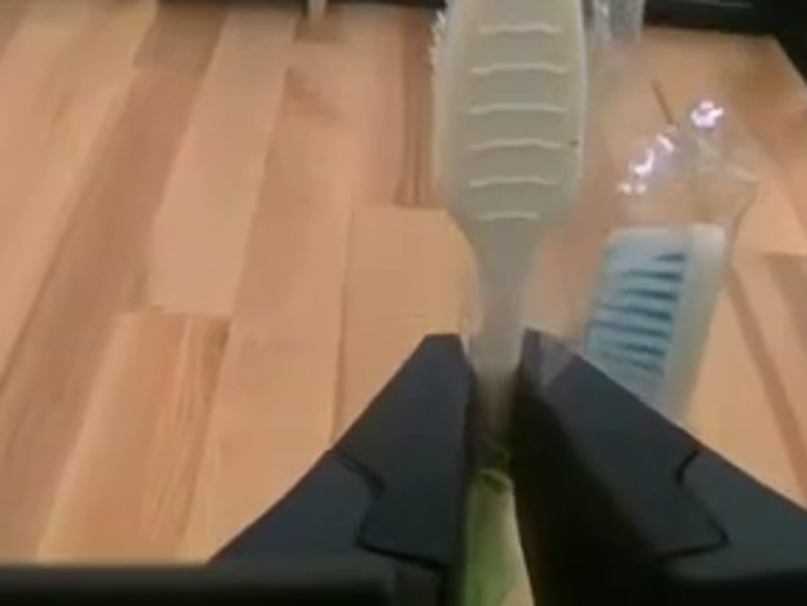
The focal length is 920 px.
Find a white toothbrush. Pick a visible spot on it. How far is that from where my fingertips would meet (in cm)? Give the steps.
Where the fingertips would meet: at (493, 358), depth ≈ 11.0 cm
White toothbrush: at (511, 43), depth ≈ 7.7 cm
Forward = object depth − fingertip depth = 7.7 − 11.0 = -3.3 cm
Right of the fingertips ≈ -0.2 cm
Down from the fingertips ≈ -3.2 cm
Straight-line distance = √(forward² + right² + down²) = √((-3.3)² + (-0.2)² + (-3.2)²) = 4.6 cm
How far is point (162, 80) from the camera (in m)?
0.507
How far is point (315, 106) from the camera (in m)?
0.500
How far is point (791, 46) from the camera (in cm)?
60.5
